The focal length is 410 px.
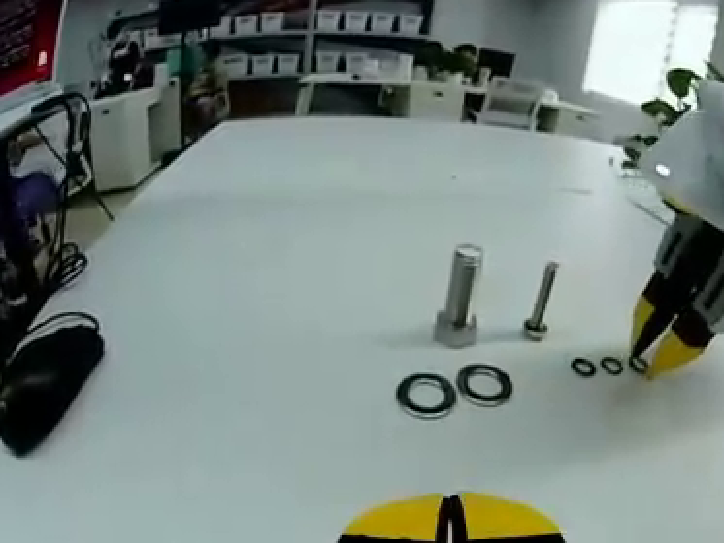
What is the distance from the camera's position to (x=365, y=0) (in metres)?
4.463

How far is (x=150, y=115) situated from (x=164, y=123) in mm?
174

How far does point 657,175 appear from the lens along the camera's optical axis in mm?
170

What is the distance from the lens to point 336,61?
15.841 ft

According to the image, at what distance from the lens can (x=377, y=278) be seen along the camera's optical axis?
1.151 feet

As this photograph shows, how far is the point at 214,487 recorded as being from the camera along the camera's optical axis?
17.8 cm

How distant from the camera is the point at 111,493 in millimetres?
167

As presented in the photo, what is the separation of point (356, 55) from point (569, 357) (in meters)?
5.372

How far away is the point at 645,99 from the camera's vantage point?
2.605 meters

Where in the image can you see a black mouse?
[47, 383]

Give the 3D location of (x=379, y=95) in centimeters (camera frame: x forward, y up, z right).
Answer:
(410.4, 186.8, 12.0)

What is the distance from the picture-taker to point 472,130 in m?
1.036

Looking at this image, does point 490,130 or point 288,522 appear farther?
point 490,130

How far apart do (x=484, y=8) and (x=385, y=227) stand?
5468mm

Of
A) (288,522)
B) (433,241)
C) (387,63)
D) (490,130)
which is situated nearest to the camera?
(288,522)

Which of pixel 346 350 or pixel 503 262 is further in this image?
pixel 503 262

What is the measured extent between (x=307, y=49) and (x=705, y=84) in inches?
214.84

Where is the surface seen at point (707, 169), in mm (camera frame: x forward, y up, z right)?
(143, 56, 163)
